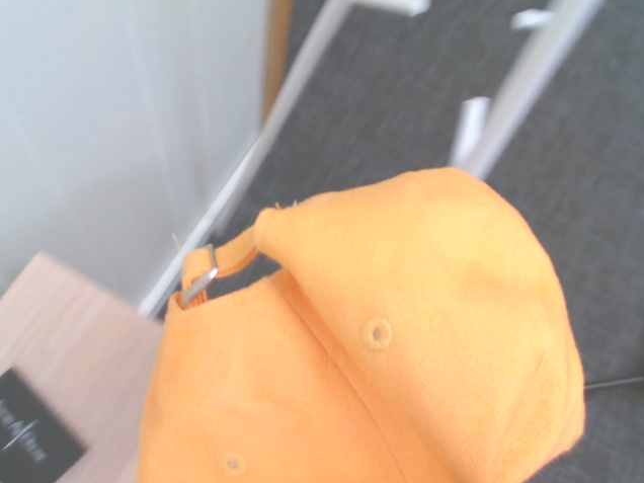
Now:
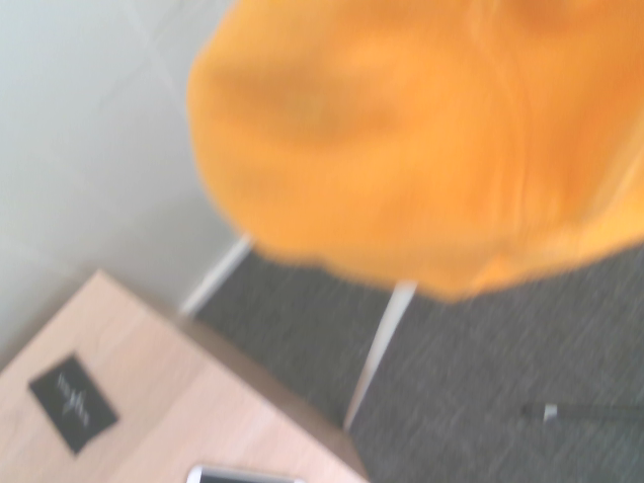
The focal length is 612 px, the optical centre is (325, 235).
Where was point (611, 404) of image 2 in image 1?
[591, 369]
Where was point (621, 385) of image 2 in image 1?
[597, 348]
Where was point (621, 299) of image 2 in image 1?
[580, 262]
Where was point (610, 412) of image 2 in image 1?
[592, 377]
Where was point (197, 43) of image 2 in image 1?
out of view
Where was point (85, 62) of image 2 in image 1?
out of view
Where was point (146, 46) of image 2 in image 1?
out of view
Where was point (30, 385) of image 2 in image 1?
out of view
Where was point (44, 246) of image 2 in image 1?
out of view
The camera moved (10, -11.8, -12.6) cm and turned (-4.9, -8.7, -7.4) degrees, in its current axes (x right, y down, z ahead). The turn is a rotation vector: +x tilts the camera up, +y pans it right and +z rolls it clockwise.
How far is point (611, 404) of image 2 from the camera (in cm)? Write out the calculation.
Match in image 1: (591, 369)
Lens distortion: small
With the camera's turn undone = (591, 369) rotated by (4.9, 8.7, 7.4) degrees = (686, 365)
Disparity in x = 686 - 611 = 75 px
Pixels from centre = 686 - 325 = 361 px
Depth = (focal length × move right - pixels from centre × move ahead) / disparity = (612 × 10 - 361 × (-12.6)) / 75 = (6120 - (-4548.6)) / 75 = 10668.6 / 75 = 142.2 cm
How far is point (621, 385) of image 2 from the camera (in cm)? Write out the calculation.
Match in image 1: (597, 348)
Lens distortion: small
With the camera's turn undone = (597, 348) rotated by (4.9, 8.7, 7.4) degrees = (697, 344)
Disparity in x = 697 - 621 = 76 px
Pixels from centre = 697 - 325 = 372 px
Depth = (focal length × move right - pixels from centre × move ahead) / disparity = (612 × 10 - 372 × (-12.6)) / 76 = (6120 - (-4687.2)) / 76 = 10807.2 / 76 = 142.2 cm
